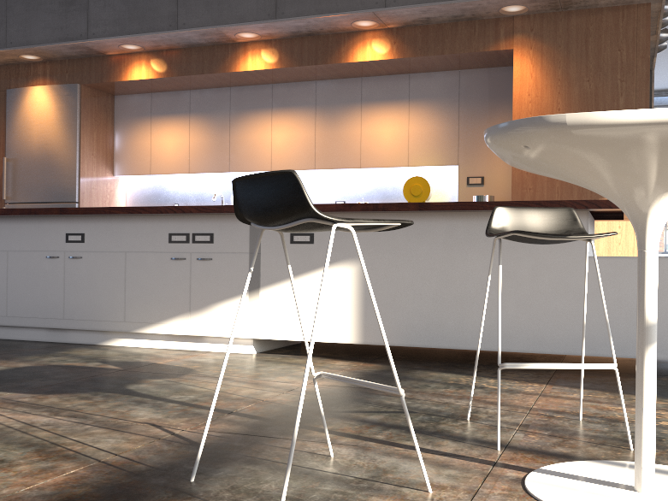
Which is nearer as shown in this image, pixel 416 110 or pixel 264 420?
pixel 264 420

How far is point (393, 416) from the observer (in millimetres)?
2964

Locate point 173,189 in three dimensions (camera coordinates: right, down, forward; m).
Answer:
(-1.79, -0.68, 8.51)

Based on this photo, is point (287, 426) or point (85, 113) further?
point (85, 113)

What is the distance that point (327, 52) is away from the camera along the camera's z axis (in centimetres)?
703

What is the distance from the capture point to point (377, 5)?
6338 mm

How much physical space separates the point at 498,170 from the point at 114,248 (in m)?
3.56

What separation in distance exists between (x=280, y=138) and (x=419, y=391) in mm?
4681

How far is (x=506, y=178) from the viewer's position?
695 cm

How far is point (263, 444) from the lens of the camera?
250 cm

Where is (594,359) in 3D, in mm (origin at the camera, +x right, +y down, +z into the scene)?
(1685, 706, 4859)

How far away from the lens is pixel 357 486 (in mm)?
2035

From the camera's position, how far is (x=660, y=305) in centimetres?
402

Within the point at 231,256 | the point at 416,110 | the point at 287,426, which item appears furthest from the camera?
the point at 416,110

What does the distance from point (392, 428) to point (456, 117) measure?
16.0 feet

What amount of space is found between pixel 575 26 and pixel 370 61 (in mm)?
1794

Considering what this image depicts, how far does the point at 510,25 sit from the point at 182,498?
18.1ft

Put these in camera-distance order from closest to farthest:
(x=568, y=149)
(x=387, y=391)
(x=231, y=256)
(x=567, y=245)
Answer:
(x=568, y=149) → (x=387, y=391) → (x=567, y=245) → (x=231, y=256)

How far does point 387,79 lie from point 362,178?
1.01 m

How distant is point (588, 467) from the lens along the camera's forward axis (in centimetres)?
222

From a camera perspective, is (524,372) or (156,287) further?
(156,287)

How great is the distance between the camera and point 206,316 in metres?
5.01

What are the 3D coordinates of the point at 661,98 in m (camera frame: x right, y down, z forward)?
(6.33, -2.93, 14.56)
